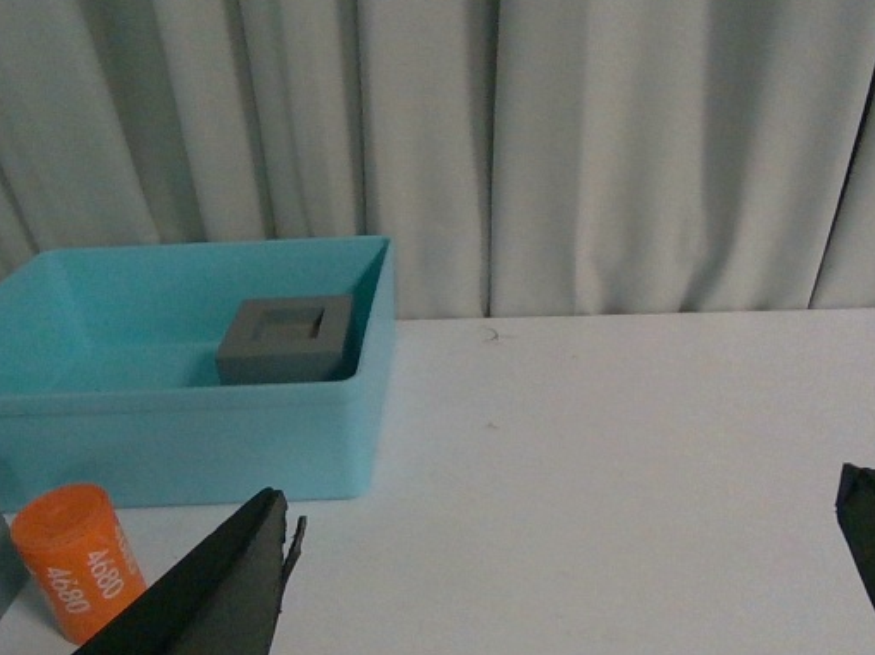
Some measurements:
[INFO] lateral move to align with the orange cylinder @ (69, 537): Left 22 centimeters
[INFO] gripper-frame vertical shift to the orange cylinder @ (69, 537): Down 19 centimeters
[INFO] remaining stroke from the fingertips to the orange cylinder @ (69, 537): 17 centimeters
